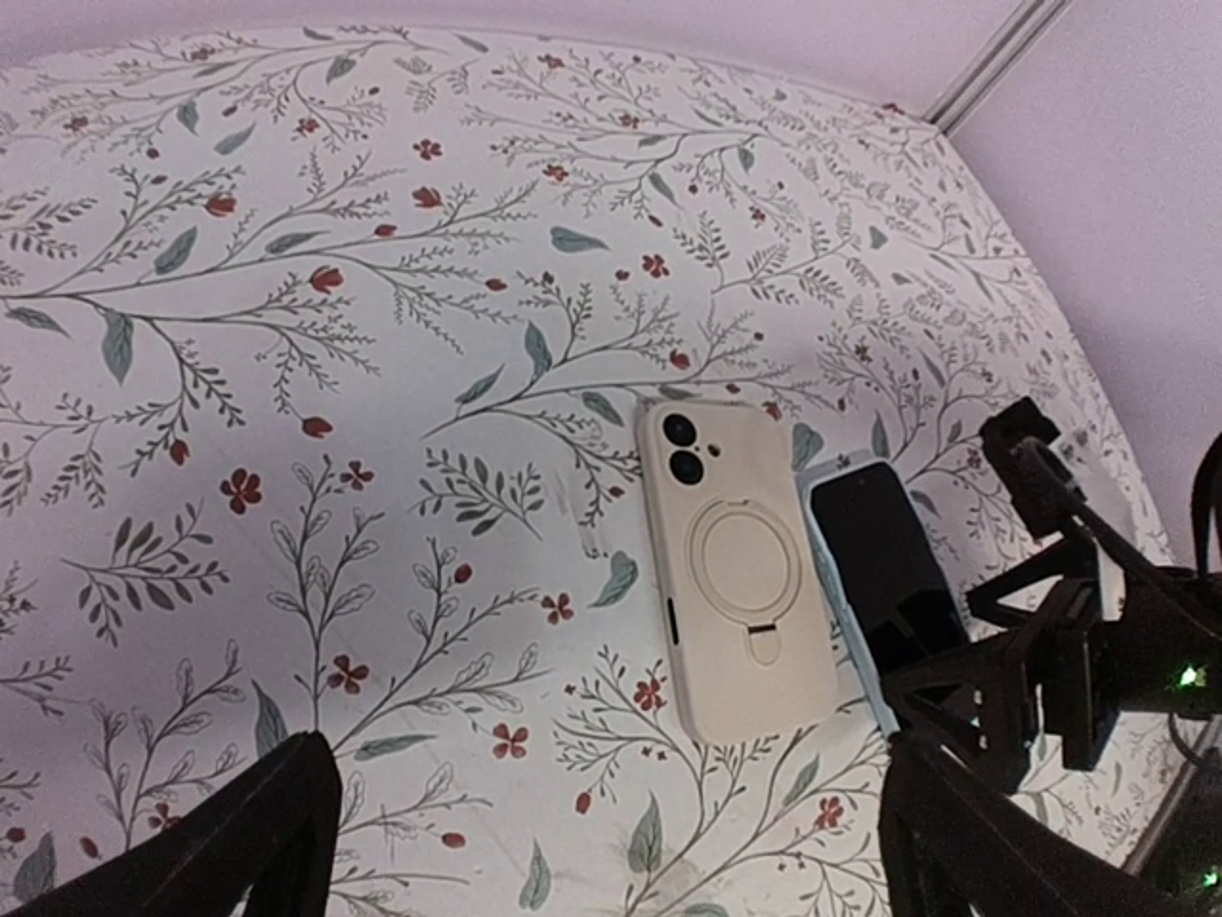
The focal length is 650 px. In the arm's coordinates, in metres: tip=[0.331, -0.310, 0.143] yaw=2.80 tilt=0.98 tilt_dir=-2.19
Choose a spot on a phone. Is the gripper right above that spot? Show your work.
Phone: at (749, 629)
Spot straight below the gripper: (461, 765)
Gap right in the picture: about 0.111 m
Gap up in the picture: about 0.055 m
Picture right, in the arm's axes = (cos(yaw), sin(yaw)) = (cos(2.80), sin(2.80)) = (-0.942, 0.335)
Picture up, in the arm's axes = (-sin(yaw), cos(yaw)) = (-0.335, -0.942)
Move = gap right * picture right + gap up * picture up = 0.111 * (-0.942, 0.335) + 0.055 * (-0.335, -0.942) = (-0.123, -0.015) m
New position = tip + move = (0.331, -0.310) + (-0.123, -0.015) = (0.208, -0.325) m
Length of the move = sqrt((-0.123)^2 + (-0.015)^2) = 0.124 m
Lined up (within 0.02 m)? 0.124 >= 0.02, so no
